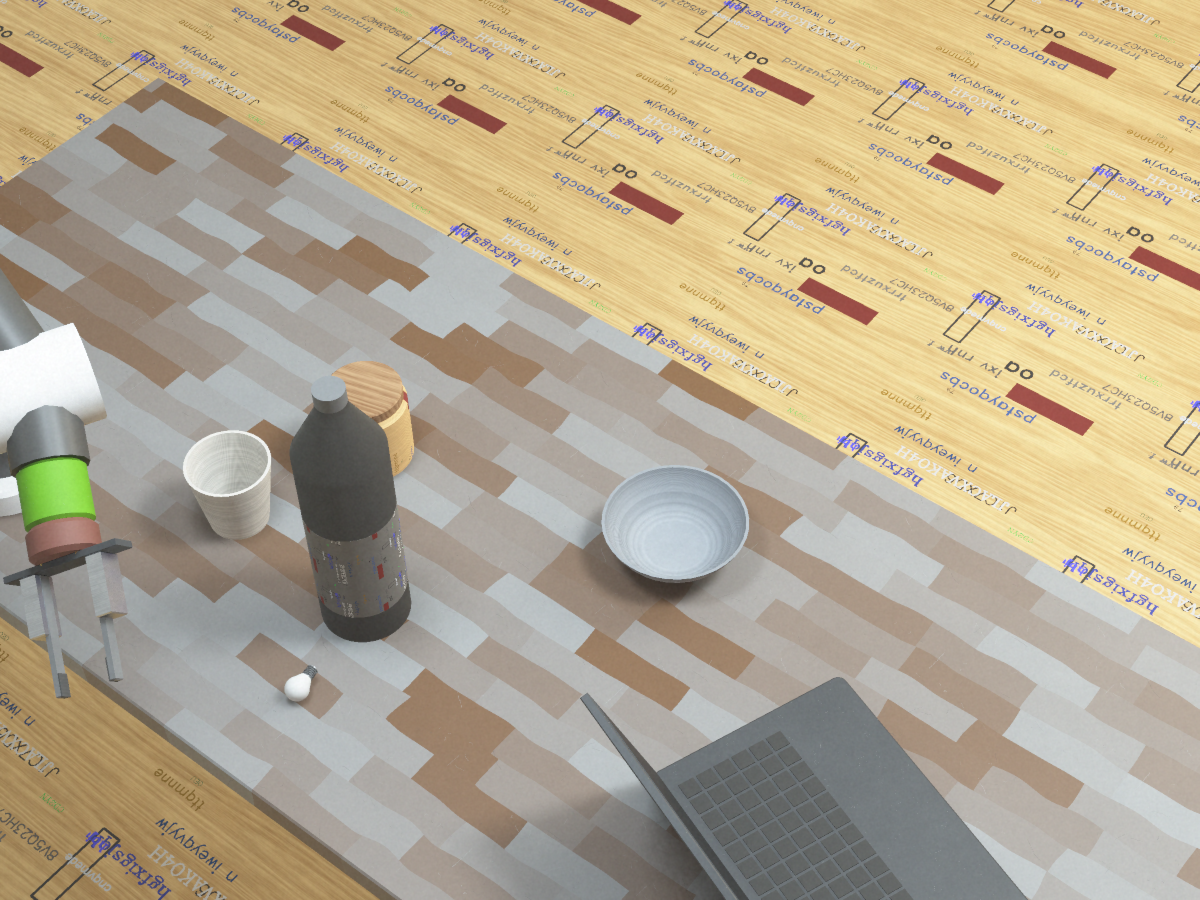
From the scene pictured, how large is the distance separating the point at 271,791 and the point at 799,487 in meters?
0.61

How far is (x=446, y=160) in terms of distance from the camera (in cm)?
351.0

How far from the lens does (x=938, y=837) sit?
5.869 ft

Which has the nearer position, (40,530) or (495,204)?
(40,530)

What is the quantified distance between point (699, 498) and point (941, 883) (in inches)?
18.68

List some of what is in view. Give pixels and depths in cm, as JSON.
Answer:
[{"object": "cup", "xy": [228, 475], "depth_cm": 205.9}, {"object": "bowl", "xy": [675, 523], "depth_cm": 203.9}]

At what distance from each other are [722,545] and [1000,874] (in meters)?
0.43

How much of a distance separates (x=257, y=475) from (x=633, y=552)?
1.274ft

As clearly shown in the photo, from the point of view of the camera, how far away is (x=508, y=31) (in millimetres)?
3745

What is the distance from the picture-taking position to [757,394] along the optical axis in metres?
3.13

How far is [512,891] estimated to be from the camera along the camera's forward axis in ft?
5.82

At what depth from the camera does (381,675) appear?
1.93 meters

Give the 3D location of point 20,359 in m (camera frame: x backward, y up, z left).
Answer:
(-1.651, 0.074, 0.471)

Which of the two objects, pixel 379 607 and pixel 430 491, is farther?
pixel 430 491

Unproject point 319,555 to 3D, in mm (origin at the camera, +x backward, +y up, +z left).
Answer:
(-1869, -97, 258)

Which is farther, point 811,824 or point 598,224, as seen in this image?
point 598,224

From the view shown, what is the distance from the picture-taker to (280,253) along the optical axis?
231.7 cm

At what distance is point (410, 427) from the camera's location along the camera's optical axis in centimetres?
207.6
